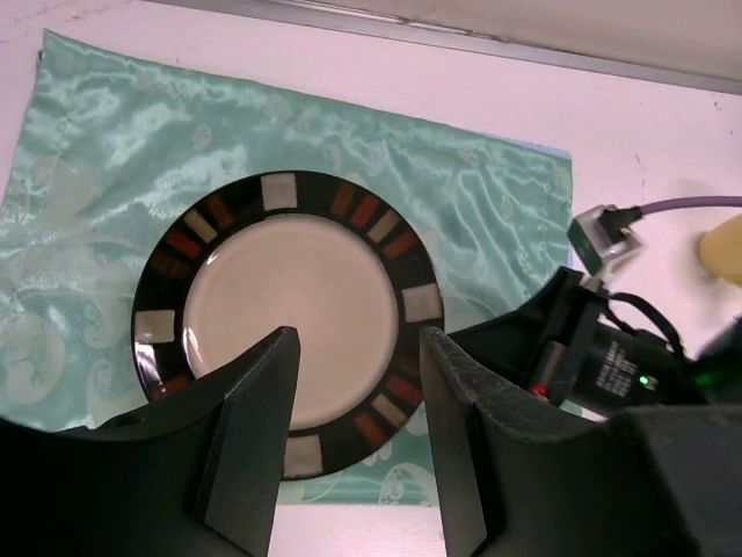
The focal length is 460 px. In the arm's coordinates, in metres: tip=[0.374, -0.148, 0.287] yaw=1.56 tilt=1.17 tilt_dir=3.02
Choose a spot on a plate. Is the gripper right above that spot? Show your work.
Plate: at (303, 250)
Where the gripper would land: (292, 380)
Gap right in the image: about 0.003 m
Gap up in the image: about 0.114 m
Image right, in the arm's axes = (cos(yaw), sin(yaw)) = (cos(1.56), sin(1.56)) = (0.011, 1.000)
Image up, in the arm's axes = (-sin(yaw), cos(yaw)) = (-1.000, 0.011)
Move = gap right * image right + gap up * image up = 0.003 * (0.011, 1.000) + 0.114 * (-1.000, 0.011) = (-0.114, 0.004) m
Target = tip + move = (0.374, -0.148) + (-0.114, 0.004) = (0.260, -0.144) m
Length of the move = sqrt((-0.114)^2 + 0.004^2) = 0.114 m
Lined up (within 0.02 m)? 0.114 >= 0.02, so no
